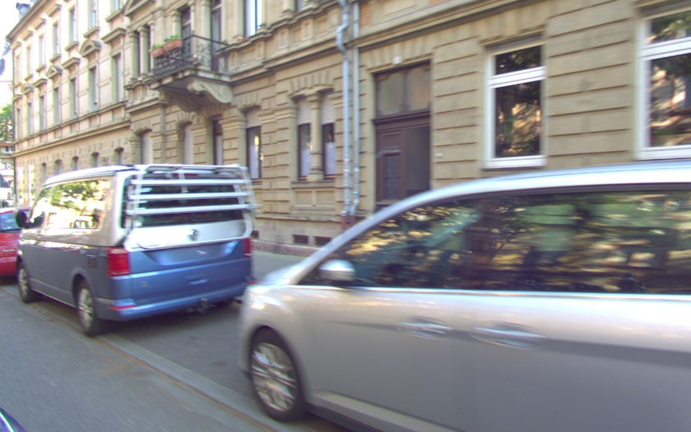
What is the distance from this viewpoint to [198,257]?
5.47 meters

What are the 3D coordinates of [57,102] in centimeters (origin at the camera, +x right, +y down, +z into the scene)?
(-1573, -610, 2598)

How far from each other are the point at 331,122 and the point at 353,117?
3.06 ft

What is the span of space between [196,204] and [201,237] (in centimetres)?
39

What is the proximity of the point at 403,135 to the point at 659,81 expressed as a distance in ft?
14.5

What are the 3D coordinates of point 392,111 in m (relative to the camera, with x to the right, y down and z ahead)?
(1.08, -2.29, 10.21)

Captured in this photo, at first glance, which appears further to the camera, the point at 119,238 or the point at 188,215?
the point at 188,215

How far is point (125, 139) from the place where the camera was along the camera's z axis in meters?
19.0

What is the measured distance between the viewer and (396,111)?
10.3 m

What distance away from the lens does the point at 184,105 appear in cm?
1427

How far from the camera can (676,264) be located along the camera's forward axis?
2.75 metres

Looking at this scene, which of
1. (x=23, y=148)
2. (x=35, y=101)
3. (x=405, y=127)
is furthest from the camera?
(x=23, y=148)

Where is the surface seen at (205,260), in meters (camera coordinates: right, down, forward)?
(-1.65, 0.51, 5.56)

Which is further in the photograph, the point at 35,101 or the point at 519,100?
the point at 35,101

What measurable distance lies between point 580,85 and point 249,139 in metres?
9.27

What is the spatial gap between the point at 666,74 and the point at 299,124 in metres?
7.68

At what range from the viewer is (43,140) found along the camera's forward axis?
90.4ft

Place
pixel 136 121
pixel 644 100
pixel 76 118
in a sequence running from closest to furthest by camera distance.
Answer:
pixel 644 100 < pixel 136 121 < pixel 76 118

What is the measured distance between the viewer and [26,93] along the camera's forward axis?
29.2 m

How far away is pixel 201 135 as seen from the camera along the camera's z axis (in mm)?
14680

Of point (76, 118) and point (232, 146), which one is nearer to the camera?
point (232, 146)

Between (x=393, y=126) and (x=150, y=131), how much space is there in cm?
1161

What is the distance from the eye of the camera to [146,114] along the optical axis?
17.0 meters
